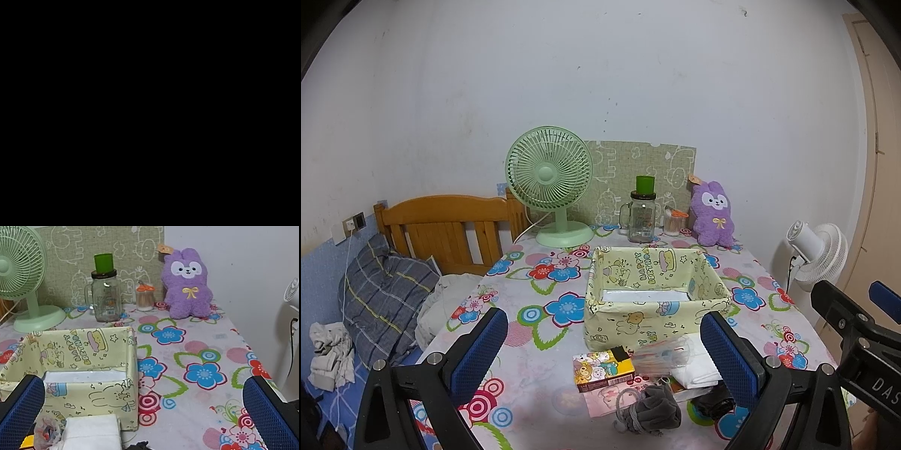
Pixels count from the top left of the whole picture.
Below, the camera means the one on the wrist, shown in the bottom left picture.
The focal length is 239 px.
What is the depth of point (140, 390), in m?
0.40
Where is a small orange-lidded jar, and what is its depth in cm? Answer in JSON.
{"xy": [146, 297], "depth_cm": 70.7}
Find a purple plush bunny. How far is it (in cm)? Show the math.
Location: (186, 286)
Endpoints: (165, 288), (207, 281)
Size in the image = sqrt((207 - 165)**2 + (288 - 281)**2) = 43 px
Real size ~ 12.1 cm
Depth = focal length * real size / size in the image = 239 * 12.1 / 43 = 67.3 cm
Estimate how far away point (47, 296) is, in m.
0.78
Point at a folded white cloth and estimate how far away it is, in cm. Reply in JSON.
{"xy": [93, 442], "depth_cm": 22.7}
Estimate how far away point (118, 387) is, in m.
0.27
